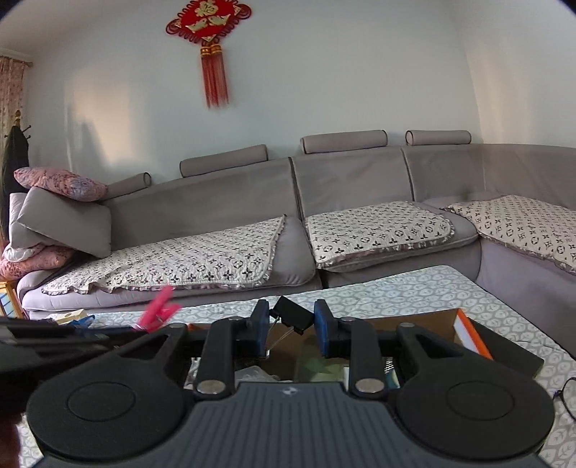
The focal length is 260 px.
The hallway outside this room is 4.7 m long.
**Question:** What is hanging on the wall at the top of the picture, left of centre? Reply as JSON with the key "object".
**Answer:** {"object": "red decorative knot with a tassel"}

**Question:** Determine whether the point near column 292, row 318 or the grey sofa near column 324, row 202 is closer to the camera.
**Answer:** Looks like the point near column 292, row 318.

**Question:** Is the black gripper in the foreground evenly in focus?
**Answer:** No, its left end is blurry while the rest looks fairly sharp.

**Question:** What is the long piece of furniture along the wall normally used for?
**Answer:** It is normally used for sitting or lounging on.

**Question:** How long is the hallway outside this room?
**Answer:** 4.7 m

